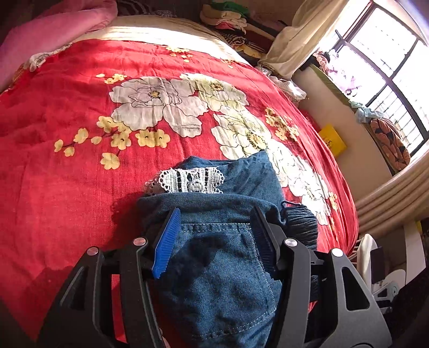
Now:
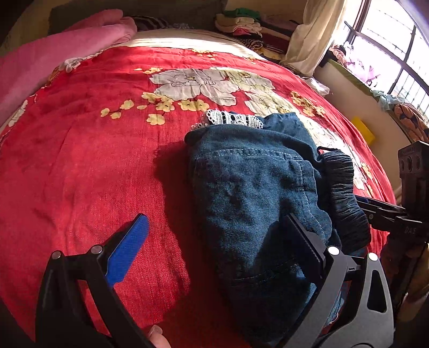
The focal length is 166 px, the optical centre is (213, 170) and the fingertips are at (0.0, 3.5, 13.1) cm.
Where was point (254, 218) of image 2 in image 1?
[202, 295]
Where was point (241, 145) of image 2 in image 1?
[193, 218]
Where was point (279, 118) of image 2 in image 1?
[245, 164]
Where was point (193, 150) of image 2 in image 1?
[145, 224]
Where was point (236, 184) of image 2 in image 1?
[185, 265]
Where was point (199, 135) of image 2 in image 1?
[150, 208]
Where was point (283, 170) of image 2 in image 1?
[234, 246]
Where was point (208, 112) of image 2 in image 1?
[161, 174]
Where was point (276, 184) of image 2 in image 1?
[228, 259]
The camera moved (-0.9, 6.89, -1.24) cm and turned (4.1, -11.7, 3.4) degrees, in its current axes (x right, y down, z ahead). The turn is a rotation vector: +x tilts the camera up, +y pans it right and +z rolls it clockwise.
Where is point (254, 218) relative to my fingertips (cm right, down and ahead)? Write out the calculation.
In image 1: (202, 295)
Lens distortion: too large to triangulate
Depth ≈ 10.0 cm
Right of the camera ≈ 2.6 cm
Down from the camera ≈ 3.1 cm
From the fingertips = (right, down, depth) - fingertips = (2.6, 3.1, 10.0) - (0.0, 3.5, 13.1) = (2.6, -0.4, -3.1) cm
Would the fingertips close on that exact spot? maybe
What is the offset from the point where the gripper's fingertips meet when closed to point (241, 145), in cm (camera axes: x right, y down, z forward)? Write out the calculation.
In image 1: (193, 218)
Lens distortion: small
With the camera's turn undone = (193, 218) rotated by (-4.1, 11.7, -3.4) degrees = (230, 231)
Shift in y = 231 - 145 = 86 px
Pixels from centre = 231 - 170 = 61 px
Depth = (focal length * move down - pixels from centre * move ahead) / shift = (166 * 6.89 - 61 * (-1.24)) / 86 = (1143.74 - (-75.64)) / 86 = 1219.38 / 86 = 14.2 cm
Right of the camera = (x - centre x) * depth / focal length = (241 - 213) * 14.2 / 166 = 2.4 cm
Down from the camera = (y - centre y) * depth / focal length = (145 - 170) * 14.2 / 166 = -2.1 cm
From the fingertips = (right, down, depth) - fingertips = (2.4, -2.1, 14.2) - (0.0, 3.5, 13.1) = (2.4, -5.6, 1.1) cm
Would the fingertips close on that exact spot? no
